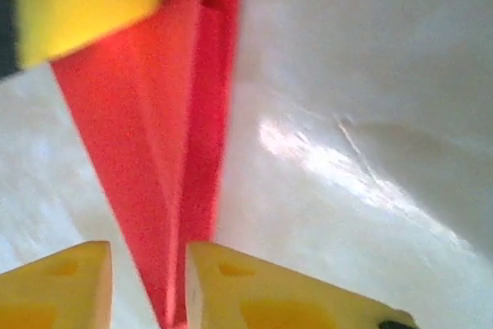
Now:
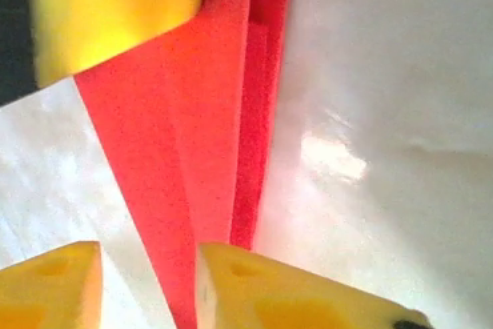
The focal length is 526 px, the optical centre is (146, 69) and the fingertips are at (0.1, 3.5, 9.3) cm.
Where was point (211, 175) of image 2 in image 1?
[175, 152]
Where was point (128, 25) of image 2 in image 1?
[98, 17]
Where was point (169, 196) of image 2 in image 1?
[139, 175]
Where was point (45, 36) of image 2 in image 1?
[26, 25]
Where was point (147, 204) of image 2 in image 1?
[119, 185]
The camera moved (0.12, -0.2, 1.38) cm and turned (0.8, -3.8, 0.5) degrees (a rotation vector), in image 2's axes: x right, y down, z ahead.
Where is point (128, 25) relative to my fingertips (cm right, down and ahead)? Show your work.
Match in image 1: (98, 17)
Lens distortion: small
With the camera's turn undone = (98, 17) rotated by (-0.8, 3.8, -0.5) degrees = (133, 25)
Parallax in x = 133 - 128 = 5 px, too small to triangulate
Depth by eye ≈ 9.9 cm
Right of the camera = (x - centre x) · depth / focal length = (128 - 146) · 9.9 / 526 = -0.3 cm
Down from the camera = (y - centre y) · depth / focal length = (25 - 69) · 9.9 / 526 = -0.8 cm
From the fingertips = (right, down, depth) - fingertips = (-0.3, -0.8, 9.9) - (0.1, 3.5, 9.3) = (-0.4, -4.3, 0.6) cm
Between the fingers? no
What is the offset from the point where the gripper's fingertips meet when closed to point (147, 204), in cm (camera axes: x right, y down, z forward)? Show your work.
Match in image 1: (119, 185)
Lens distortion: too large to triangulate
Depth by eye ≈ 15.1 cm
Right of the camera = (x - centre x) · depth / focal length = (147 - 146) · 15.1 / 526 = 0.0 cm
Down from the camera = (y - centre y) · depth / focal length = (204 - 69) · 15.1 / 526 = 3.9 cm
From the fingertips = (right, down, depth) - fingertips = (0.0, 3.9, 15.1) - (0.1, 3.5, 9.3) = (-0.1, 0.4, 5.8) cm
Between the fingers? no
